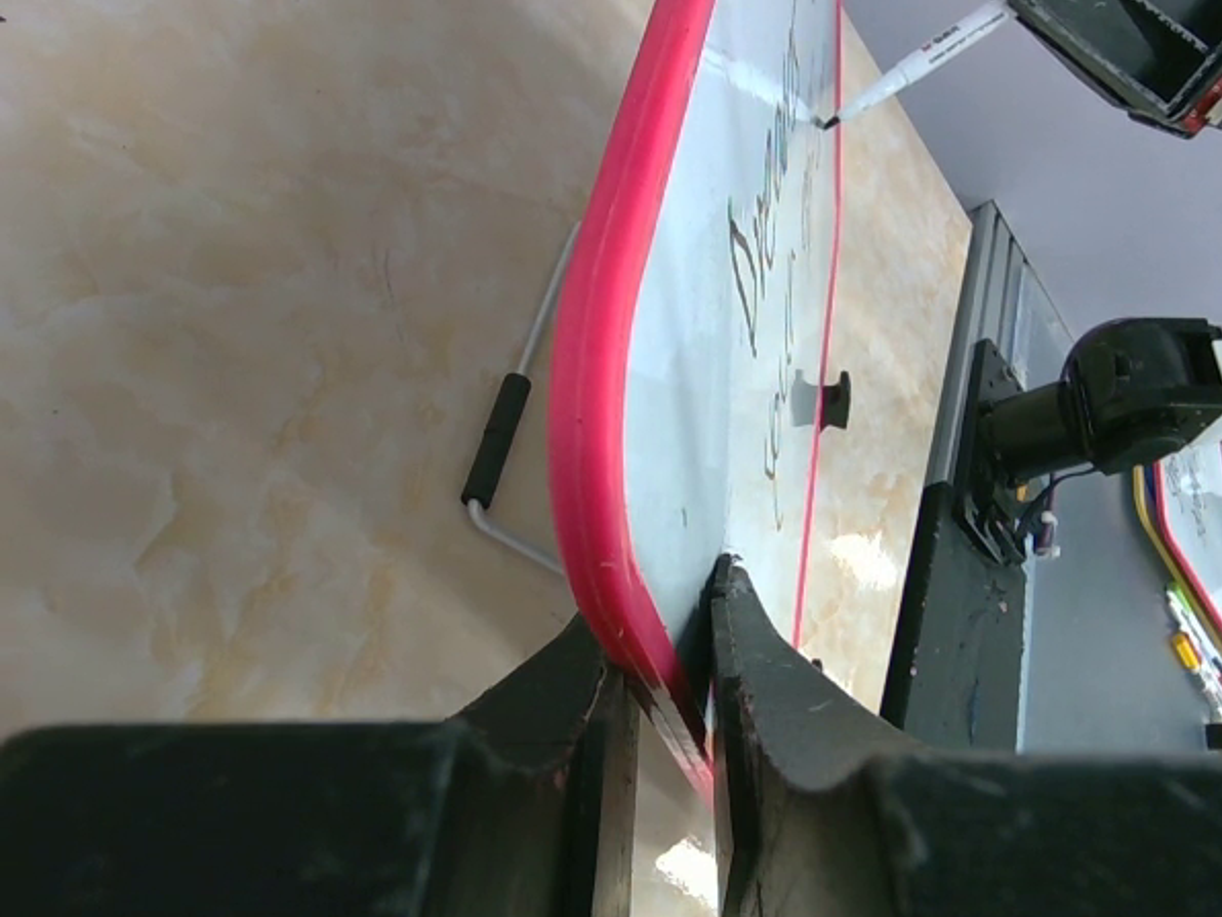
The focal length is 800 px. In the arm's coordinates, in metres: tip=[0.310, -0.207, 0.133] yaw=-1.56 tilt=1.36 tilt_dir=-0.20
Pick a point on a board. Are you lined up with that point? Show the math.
Board: at (694, 310)
Where the gripper would land if it went straight down: (393, 673)
Offset right in the image ≈ -0.034 m, after correcting for the viewing angle (in raw pixels, the point is right of the landing spot)
Offset up in the image ≈ 0.023 m
Image right, in the arm's axes = (cos(yaw), sin(yaw)) = (cos(-1.56), sin(-1.56)) = (0.011, -1.000)
Image up, in the arm's axes = (-sin(yaw), cos(yaw)) = (1.000, 0.011)
Move = offset right × image right + offset up × image up = -0.034 × (0.011, -1.000) + 0.023 × (1.000, 0.011) = (0.023, 0.034) m
New position = tip + move = (0.310, -0.207) + (0.023, 0.034) = (0.333, -0.173) m
Distance to move = √(0.023² + 0.034²) = 0.041 m
Lined up (within 0.02 m)? 0.041 ≥ 0.02, so no
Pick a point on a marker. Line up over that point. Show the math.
Marker: at (931, 54)
Where the gripper would land if it went straight down: (393, 673)
Offset right in the image ≈ 0.133 m
Offset up in the image ≈ 0.245 m
Image right, in the arm's axes = (cos(yaw), sin(yaw)) = (cos(-1.56), sin(-1.56)) = (0.011, -1.000)
Image up, in the arm's axes = (-sin(yaw), cos(yaw)) = (1.000, 0.011)
Move = offset right × image right + offset up × image up = 0.133 × (0.011, -1.000) + 0.245 × (1.000, 0.011) = (0.246, -0.130) m
New position = tip + move = (0.310, -0.207) + (0.246, -0.130) = (0.556, -0.337) m
Distance to move = √(0.246² + (-0.130)²) = 0.278 m
Lined up already (within 0.02 m)? 0.278 ≥ 0.02, so no
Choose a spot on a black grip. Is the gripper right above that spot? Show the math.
Black grip: at (507, 411)
Where the gripper would land if it went straight down: (393, 673)
Offset right in the image ≈ 0.026 m
Offset up in the image ≈ 0.093 m
Image right, in the arm's axes = (cos(yaw), sin(yaw)) = (cos(-1.56), sin(-1.56)) = (0.011, -1.000)
Image up, in the arm's axes = (-sin(yaw), cos(yaw)) = (1.000, 0.011)
Move = offset right × image right + offset up × image up = 0.026 × (0.011, -1.000) + 0.093 × (1.000, 0.011) = (0.093, -0.025) m
New position = tip + move = (0.310, -0.207) + (0.093, -0.025) = (0.403, -0.232) m
Distance to move = √(0.093² + (-0.025)²) = 0.096 m
Lined up (within 0.02 m)? 0.096 ≥ 0.02, so no
